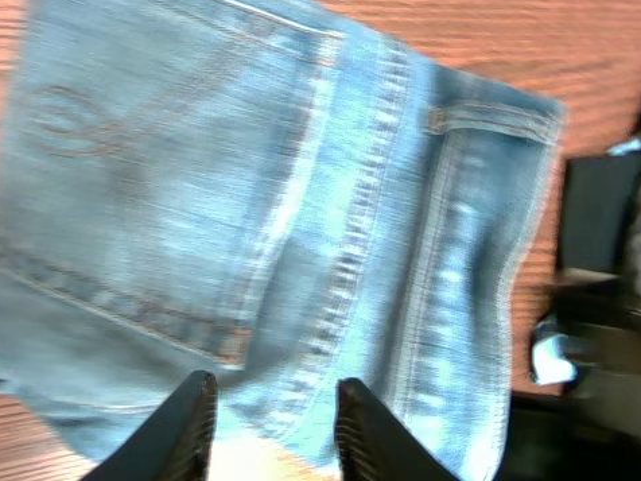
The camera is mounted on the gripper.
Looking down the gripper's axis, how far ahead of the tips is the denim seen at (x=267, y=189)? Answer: About 0.158 meters.
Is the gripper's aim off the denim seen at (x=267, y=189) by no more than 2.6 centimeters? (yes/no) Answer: Yes.
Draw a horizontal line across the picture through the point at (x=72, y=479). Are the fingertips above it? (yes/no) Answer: Yes.
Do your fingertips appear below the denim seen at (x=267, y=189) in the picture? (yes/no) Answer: Yes.
